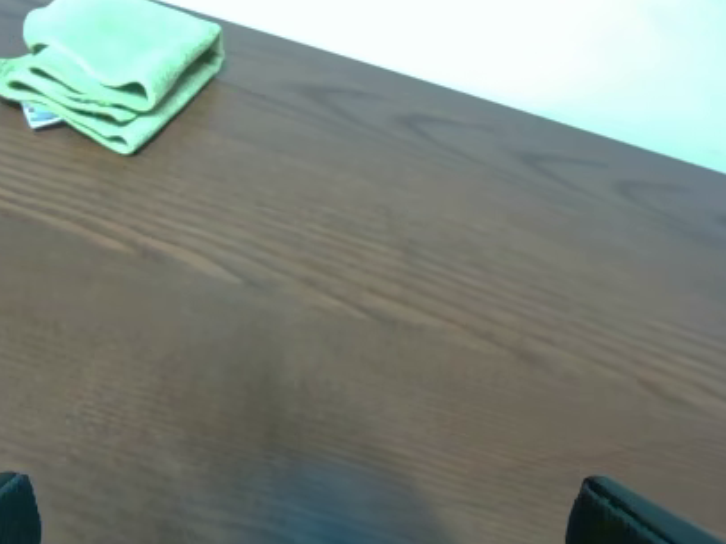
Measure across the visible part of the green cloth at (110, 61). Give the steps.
Physical size ≈ 12.3 cm
Edge pixels: (25, 21), (190, 99)
Apparent size = sqrt((190 - 25)^2 + (99 - 21)^2) = 183 px
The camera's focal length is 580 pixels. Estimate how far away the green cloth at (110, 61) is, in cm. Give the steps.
Distance from the camera = focal length * physical size / apparent size = 580 * 12.3 / 183 = 39.0 cm
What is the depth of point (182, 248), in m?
0.326
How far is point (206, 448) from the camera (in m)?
0.246
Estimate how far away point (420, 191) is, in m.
0.427
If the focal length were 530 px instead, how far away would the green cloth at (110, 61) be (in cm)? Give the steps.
Distance from the camera = focal length * physical size / apparent size = 530 * 12.3 / 183 = 35.6 cm
